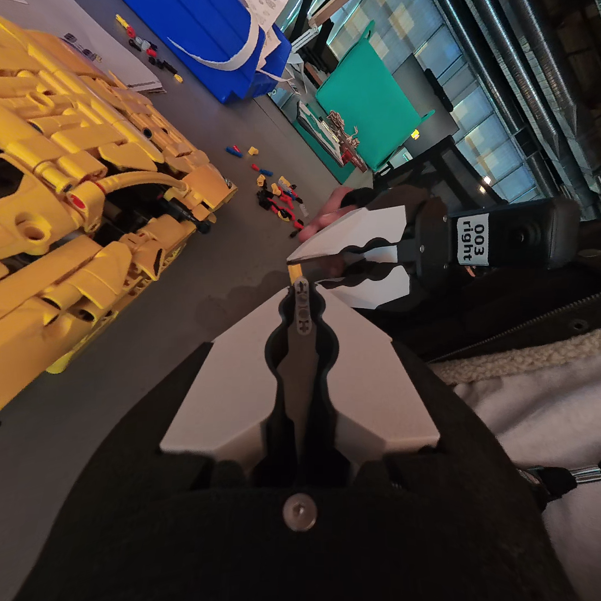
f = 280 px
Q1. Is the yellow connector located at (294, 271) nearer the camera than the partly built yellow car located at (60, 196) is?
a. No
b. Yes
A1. a

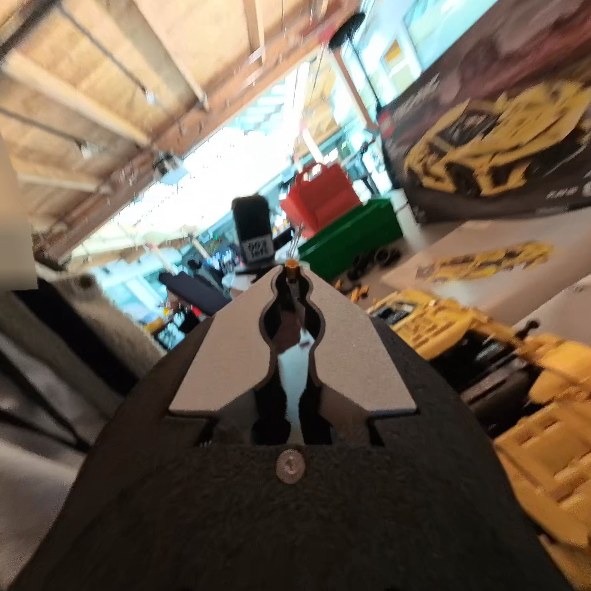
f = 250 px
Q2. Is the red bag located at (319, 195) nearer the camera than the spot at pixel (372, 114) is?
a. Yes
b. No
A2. a

